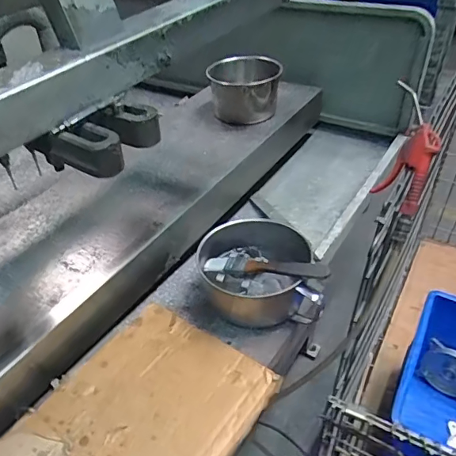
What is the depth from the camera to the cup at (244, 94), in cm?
94.2
